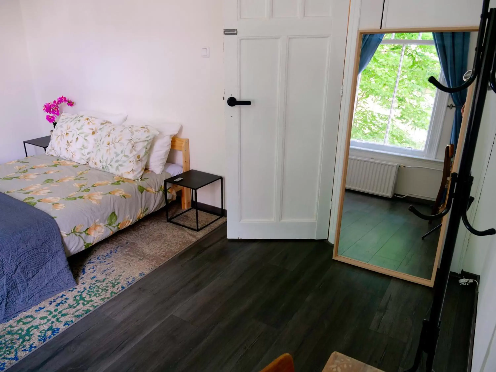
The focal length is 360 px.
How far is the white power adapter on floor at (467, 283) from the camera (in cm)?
236.5
